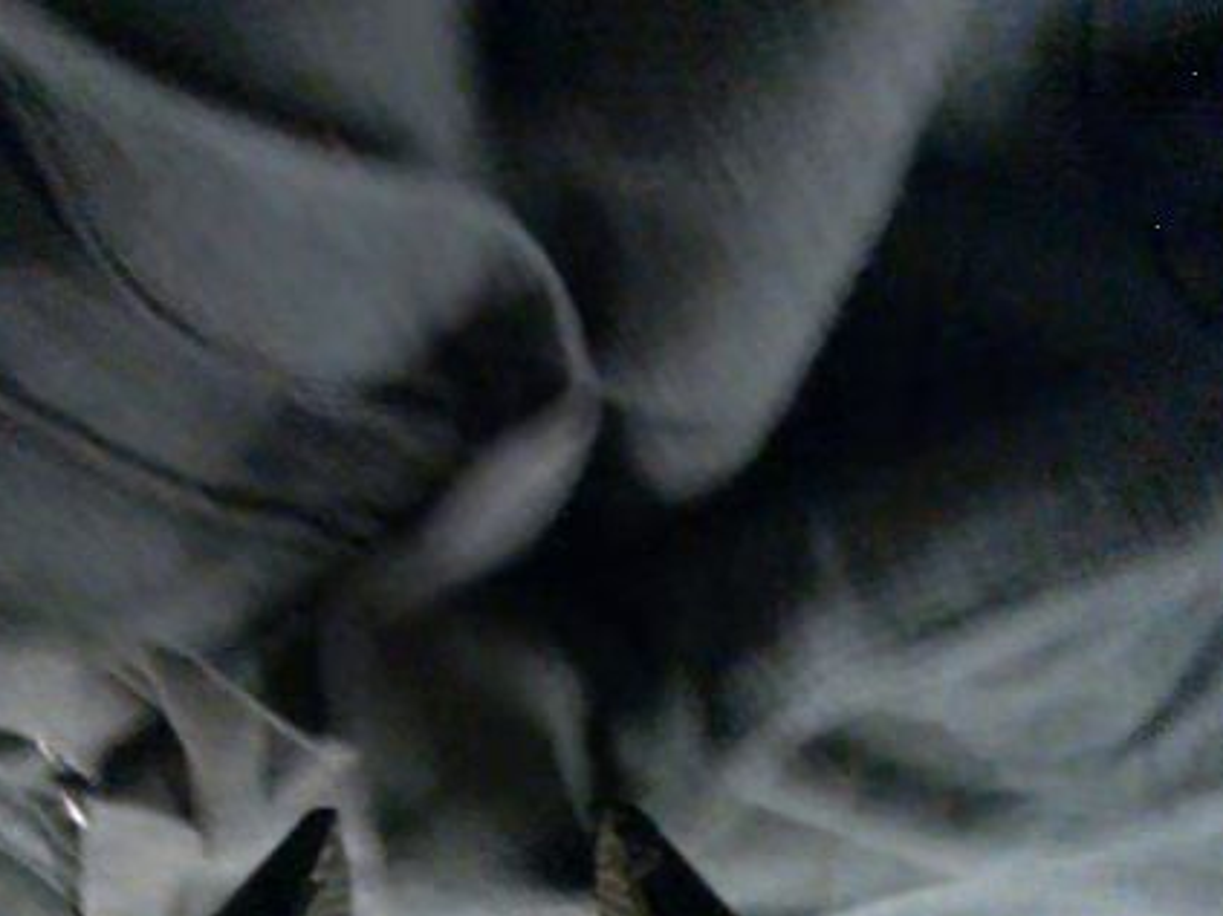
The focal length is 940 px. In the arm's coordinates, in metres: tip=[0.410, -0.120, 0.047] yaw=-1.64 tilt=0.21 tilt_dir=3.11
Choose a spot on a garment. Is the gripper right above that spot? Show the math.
Garment: pixel (458, 420)
Going straight down, the gripper lands at: (475, 631)
Error right in the image ≈ -0.002 m
Error up in the image ≈ 0.028 m
Image right, in the arm's axes = (cos(yaw), sin(yaw)) = (cos(-1.64), sin(-1.64)) = (-0.069, -0.998)
Image up, in the arm's axes = (-sin(yaw), cos(yaw)) = (0.998, -0.069)
Move = error right × image right + error up × image up = -0.002 × (-0.069, -0.998) + 0.028 × (0.998, -0.069) = (0.028, 0.000) m
Goal = tip + move = (0.410, -0.120) + (0.028, 0.000) = (0.438, -0.120) m
Distance to move = √(0.028² + 0.000²) = 0.028 m
Lined up (within 0.02 m)? 0.028 ≥ 0.02, so no
